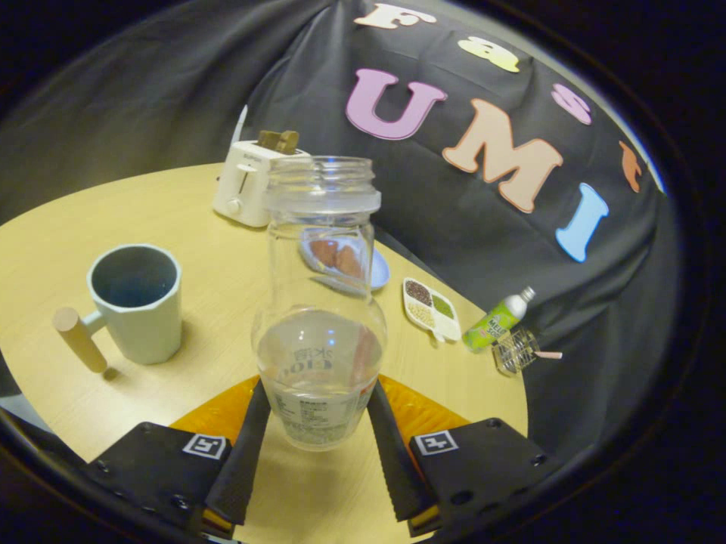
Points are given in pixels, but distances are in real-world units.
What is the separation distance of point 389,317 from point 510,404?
1.199ft

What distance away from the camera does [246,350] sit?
0.24 m

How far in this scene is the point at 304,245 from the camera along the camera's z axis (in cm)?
7.9

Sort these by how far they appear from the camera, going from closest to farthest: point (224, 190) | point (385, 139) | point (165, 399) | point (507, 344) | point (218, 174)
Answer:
point (165, 399) → point (224, 190) → point (507, 344) → point (218, 174) → point (385, 139)

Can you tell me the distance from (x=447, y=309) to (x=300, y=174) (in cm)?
51.4

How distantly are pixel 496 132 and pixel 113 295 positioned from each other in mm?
933

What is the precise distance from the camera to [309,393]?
89mm

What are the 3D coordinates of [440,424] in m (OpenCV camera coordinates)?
(0.038, 0.075, 0.085)

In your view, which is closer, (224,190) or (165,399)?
(165,399)

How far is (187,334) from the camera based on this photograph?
0.22m

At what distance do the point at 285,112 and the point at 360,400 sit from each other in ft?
3.28

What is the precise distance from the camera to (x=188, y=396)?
160mm

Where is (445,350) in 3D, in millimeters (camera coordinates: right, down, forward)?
(160, 165, 424)

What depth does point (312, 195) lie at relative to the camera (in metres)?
0.07

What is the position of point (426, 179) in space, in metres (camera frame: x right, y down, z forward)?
(0.207, -0.325, 0.700)

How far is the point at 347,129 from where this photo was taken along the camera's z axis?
2.270 feet

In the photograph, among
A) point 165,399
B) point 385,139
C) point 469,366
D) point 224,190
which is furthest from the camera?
point 385,139

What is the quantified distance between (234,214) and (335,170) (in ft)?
1.32

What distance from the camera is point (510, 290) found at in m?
0.74

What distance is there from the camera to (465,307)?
619 mm

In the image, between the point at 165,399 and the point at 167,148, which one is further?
the point at 167,148

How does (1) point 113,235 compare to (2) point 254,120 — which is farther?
(2) point 254,120

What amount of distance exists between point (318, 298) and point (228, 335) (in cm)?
22.2
